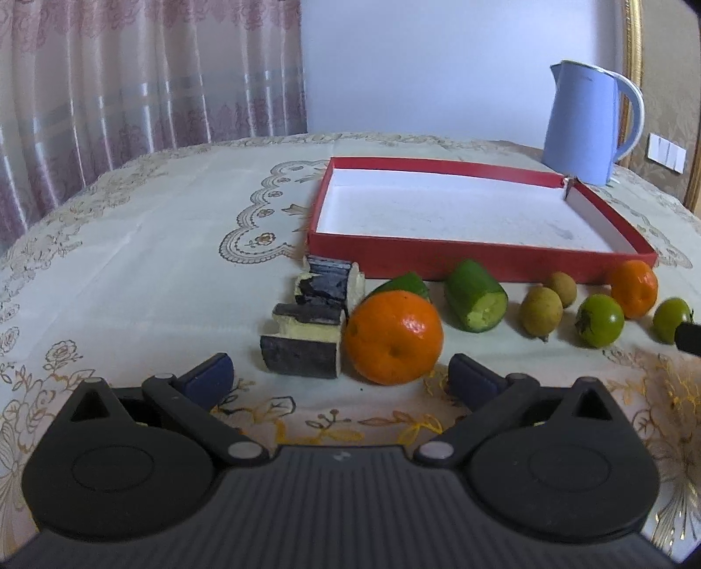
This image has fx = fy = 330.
Looking through the camera, the point at (x=335, y=398) is about 14cm away.
Comparing how far the point at (x=378, y=424) and the point at (x=76, y=326) are from the camera, the farther is the point at (x=76, y=326).
Measured from the camera, the point at (x=163, y=187) is 40cm away.
Looking through the camera, the point at (x=523, y=137) is about 97cm away.
Measured from the camera, the point at (x=247, y=374) is 15cm away.
The depth of the point at (x=338, y=384) is 15cm.
A string stretched from the point at (x=338, y=384) to the point at (x=378, y=424) would measure 3cm.
